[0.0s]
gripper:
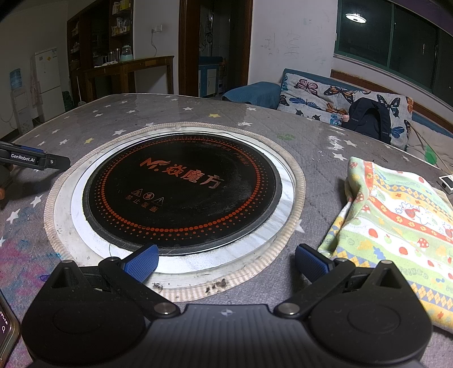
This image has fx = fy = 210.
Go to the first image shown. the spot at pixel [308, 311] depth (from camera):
0.06 m
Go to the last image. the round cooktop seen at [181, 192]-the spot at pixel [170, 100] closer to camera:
The round cooktop seen at [181, 192]
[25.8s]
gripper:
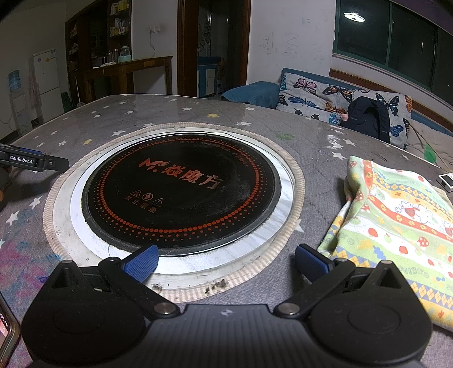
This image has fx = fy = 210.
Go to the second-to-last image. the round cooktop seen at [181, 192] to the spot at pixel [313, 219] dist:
0.13 m
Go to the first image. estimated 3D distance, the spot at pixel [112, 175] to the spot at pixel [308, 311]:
0.25 m
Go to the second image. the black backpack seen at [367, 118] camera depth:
1.03 m
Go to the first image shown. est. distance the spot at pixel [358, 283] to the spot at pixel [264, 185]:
0.16 m
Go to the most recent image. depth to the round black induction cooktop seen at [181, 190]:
0.22 m
